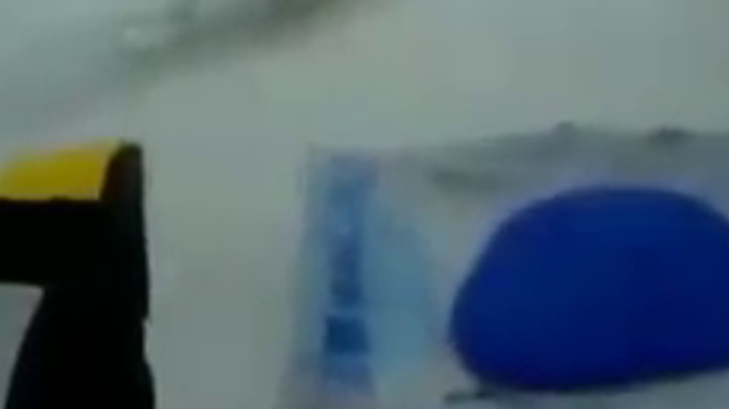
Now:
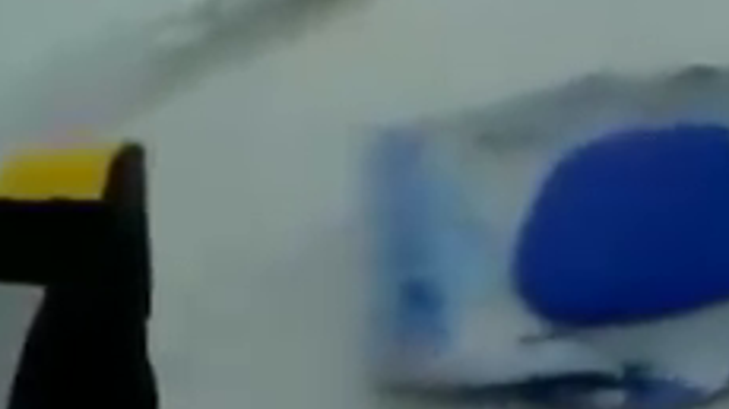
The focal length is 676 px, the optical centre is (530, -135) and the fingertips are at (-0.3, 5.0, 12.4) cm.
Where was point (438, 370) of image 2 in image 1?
out of view
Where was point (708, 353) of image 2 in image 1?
out of view
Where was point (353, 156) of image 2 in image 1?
[301, 182]
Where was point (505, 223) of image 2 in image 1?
[450, 272]
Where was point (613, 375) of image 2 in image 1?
out of view
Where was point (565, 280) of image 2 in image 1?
[505, 339]
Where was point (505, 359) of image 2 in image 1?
out of view
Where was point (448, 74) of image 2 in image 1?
[414, 107]
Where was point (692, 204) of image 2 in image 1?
[648, 273]
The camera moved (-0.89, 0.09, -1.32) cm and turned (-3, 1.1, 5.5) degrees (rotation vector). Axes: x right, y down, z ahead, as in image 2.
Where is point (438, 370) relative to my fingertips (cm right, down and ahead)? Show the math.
In image 1: out of view, so can't triangulate
Depth by eye ≈ 15.9 cm
Right of the camera ≈ -2.8 cm
Down from the camera ≈ 15.1 cm
Offset = (right, down, depth) − fingertips = (-2.8, 15.1, 15.9) − (-0.3, 5.0, 12.4) = (-2.5, 10.1, 3.5) cm
Is that point where the fingertips would close? no
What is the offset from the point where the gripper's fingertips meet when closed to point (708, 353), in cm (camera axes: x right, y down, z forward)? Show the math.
In image 1: out of view, so can't triangulate
Depth by eye ≈ 16.9 cm
Right of the camera ≈ 5.7 cm
Down from the camera ≈ 15.6 cm
Offset = (right, down, depth) − fingertips = (5.7, 15.6, 16.9) − (-0.3, 5.0, 12.4) = (6.0, 10.6, 4.5) cm
Is that point where the fingertips would close? no
